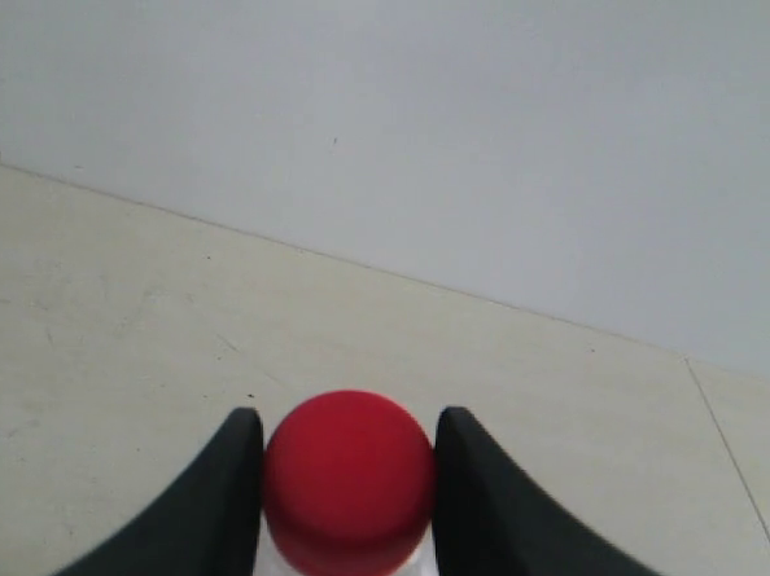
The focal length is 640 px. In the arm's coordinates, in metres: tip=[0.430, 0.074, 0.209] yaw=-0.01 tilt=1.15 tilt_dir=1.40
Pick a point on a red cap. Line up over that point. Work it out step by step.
Red cap: at (349, 486)
Going straight down, the gripper lands at: (350, 453)
Offset right in the picture ≈ -0.004 m
Offset up in the picture ≈ -0.012 m
Picture right, in the arm's axes = (cos(yaw), sin(yaw)) = (cos(-0.01), sin(-0.01)) = (1.000, -0.010)
Picture up, in the arm's axes = (-sin(yaw), cos(yaw)) = (0.010, 1.000)
Move = offset right × picture right + offset up × picture up = -0.004 × (1.000, -0.010) + (-0.012) × (0.010, 1.000) = (-0.004, -0.012) m
Target = tip + move = (0.430, 0.074) + (-0.004, -0.012) = (0.426, 0.062) m
Length of the move = √((-0.004)² + (-0.012)²) = 0.013 m
Lined up to begin with (within 0.02 m)? 0.013 < 0.02, so yes
